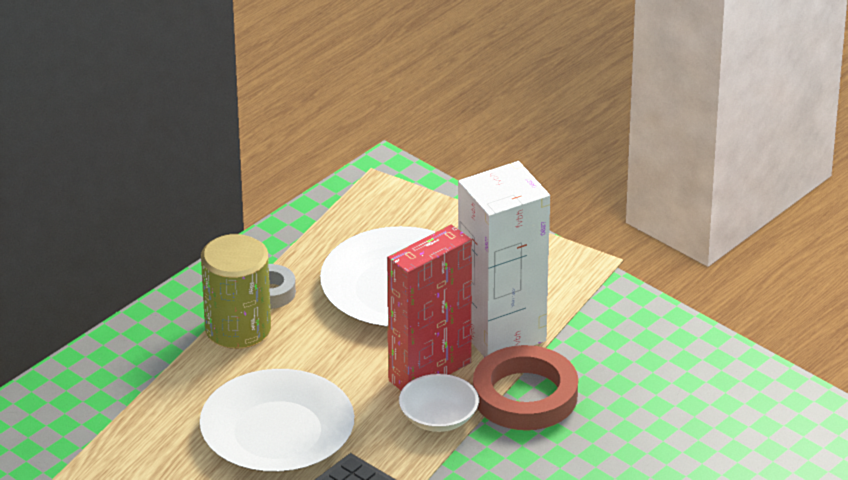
Depth estimate for the box located at (429, 307), please. Roughly is fine. Answer: 3.6 meters
The box located at (429, 307) to the bowl located at (438, 402), how far? Roughly is fine. Answer: 0.1 meters
What is the distance between the camera and the plate located at (277, 419)? Roughly is fine. Answer: 3.6 meters
How far back from the lens is the bowl located at (438, 402)? Roughly is fine. Answer: 3.6 meters
Is the spot at pixel (212, 318) or is the spot at pixel (523, 0) the farther one from the camera? Answer: the spot at pixel (523, 0)
What's the distance to the spot at pixel (414, 456) from the camera position? Roughly is fine. Answer: 3.5 meters
How much is the distance from the spot at pixel (212, 318) to the spot at pixel (226, 385)? Roughly is fine. Answer: 0.1 meters
Checking: how far is the spot at pixel (260, 437) from my camera right now? Roughly is fine. Answer: 3.6 meters
